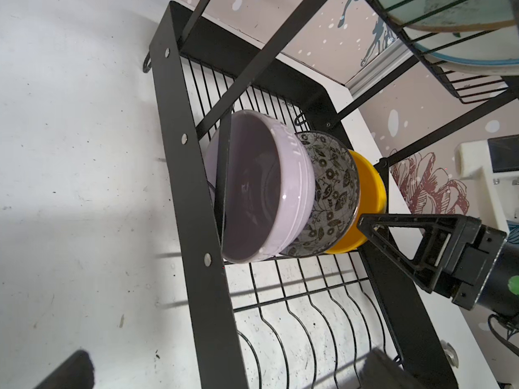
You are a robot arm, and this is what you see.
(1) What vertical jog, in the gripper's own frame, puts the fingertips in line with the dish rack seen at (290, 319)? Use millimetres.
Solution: The TCP, moving up or down in the tool frame to center on the dish rack seen at (290, 319), needs to go 139 millimetres down.
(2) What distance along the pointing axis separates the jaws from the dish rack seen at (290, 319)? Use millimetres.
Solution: Something like 142 millimetres.
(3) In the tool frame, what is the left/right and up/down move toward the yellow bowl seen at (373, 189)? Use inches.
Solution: To center the yellow bowl seen at (373, 189) on the tool axis, the gripper moves 5.9 inches right and 1.1 inches down.
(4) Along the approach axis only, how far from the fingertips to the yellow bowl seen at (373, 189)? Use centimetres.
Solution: It's 19.1 centimetres.
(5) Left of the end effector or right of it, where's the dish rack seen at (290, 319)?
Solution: Right, I think.
